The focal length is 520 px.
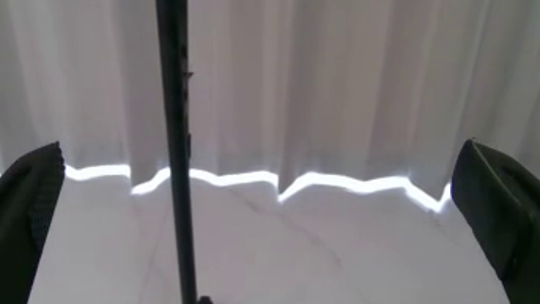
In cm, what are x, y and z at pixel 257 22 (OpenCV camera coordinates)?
(-3.3, -31.1, 125.9)

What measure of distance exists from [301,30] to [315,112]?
23.7cm

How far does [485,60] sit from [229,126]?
65.5 cm

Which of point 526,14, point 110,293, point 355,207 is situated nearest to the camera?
point 110,293

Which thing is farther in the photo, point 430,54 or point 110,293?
point 430,54

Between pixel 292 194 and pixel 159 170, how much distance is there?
38.0 cm

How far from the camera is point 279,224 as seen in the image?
1323mm

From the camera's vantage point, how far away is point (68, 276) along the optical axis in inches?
43.36

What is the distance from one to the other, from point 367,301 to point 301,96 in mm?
537

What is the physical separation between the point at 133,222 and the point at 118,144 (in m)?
0.251

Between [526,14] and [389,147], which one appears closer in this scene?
[526,14]

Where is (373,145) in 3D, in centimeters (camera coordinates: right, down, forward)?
(27.9, -1.5, 143.6)

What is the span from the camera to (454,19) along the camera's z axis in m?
1.246

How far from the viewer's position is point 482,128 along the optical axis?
4.533ft

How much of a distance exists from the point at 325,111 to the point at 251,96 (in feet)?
0.664

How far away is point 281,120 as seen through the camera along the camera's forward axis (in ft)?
4.439

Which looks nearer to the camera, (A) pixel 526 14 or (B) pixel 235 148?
(A) pixel 526 14

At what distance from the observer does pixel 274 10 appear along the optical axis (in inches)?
48.73

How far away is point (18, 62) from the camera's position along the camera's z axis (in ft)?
4.270

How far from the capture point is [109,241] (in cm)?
122.2

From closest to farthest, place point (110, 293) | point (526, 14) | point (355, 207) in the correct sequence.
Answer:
1. point (110, 293)
2. point (526, 14)
3. point (355, 207)

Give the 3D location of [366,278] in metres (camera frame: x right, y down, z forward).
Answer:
(0.215, 0.286, 1.178)

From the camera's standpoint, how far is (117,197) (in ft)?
4.510
